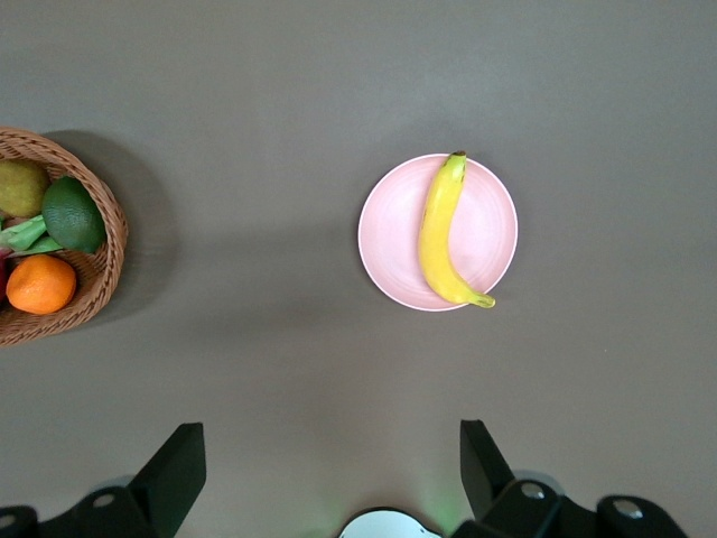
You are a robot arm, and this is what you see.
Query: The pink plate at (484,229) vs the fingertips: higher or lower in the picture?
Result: higher
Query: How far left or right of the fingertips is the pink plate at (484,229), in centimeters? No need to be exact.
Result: right: 17 centimetres
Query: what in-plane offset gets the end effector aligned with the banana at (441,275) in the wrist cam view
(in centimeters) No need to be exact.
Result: right: 11 centimetres / up: 1 centimetre
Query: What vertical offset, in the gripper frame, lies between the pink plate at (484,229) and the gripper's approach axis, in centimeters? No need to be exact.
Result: up: 7 centimetres
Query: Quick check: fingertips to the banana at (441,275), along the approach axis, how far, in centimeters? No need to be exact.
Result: approx. 38 centimetres
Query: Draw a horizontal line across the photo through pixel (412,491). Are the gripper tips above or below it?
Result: above
